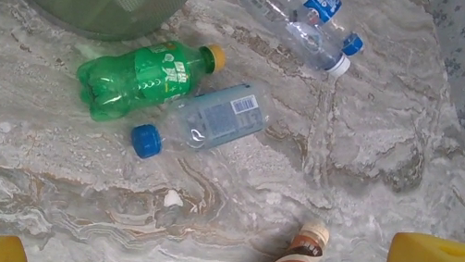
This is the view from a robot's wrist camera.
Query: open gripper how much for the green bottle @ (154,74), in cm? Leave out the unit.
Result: 5.8
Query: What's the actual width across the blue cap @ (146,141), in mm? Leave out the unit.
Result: 28
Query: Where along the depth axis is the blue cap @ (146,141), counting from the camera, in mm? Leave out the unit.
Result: 350
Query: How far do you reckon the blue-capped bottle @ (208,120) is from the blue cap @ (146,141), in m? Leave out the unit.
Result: 0.066
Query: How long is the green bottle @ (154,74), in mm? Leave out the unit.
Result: 161
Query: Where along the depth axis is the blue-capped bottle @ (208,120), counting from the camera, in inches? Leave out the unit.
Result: 14.5
